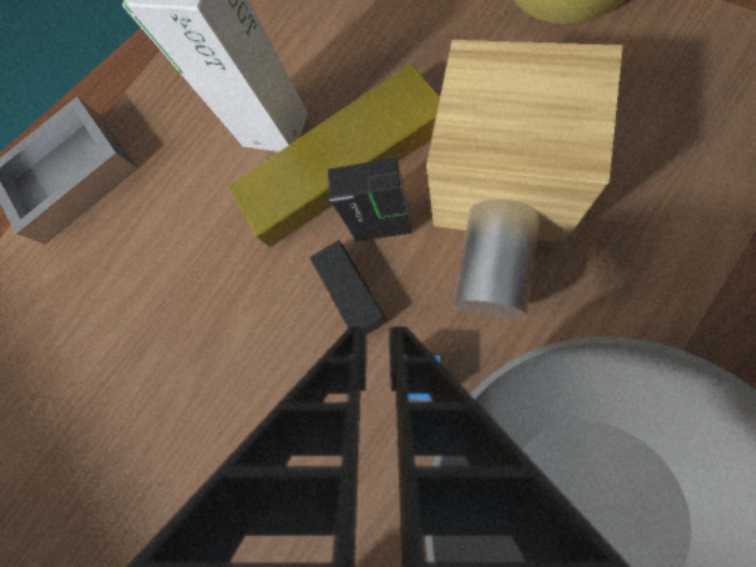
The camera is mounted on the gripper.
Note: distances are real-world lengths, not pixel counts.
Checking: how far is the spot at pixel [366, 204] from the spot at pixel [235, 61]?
88 millimeters
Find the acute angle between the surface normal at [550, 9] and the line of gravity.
74°
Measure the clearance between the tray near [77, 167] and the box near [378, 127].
83 millimeters
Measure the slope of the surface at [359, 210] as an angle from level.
90°
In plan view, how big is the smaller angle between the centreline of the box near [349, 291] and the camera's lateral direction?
60°
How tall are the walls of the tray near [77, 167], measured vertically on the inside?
13 millimeters
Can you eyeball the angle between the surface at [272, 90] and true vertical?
0°
